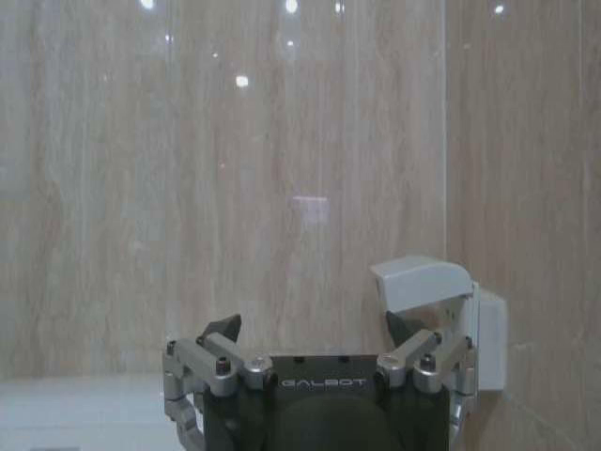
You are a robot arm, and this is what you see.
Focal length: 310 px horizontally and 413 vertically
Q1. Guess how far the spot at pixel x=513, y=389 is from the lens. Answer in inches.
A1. roughly 13.0 inches

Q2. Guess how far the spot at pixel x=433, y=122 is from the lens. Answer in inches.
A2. roughly 21.2 inches

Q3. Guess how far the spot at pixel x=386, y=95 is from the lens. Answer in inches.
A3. roughly 21.9 inches

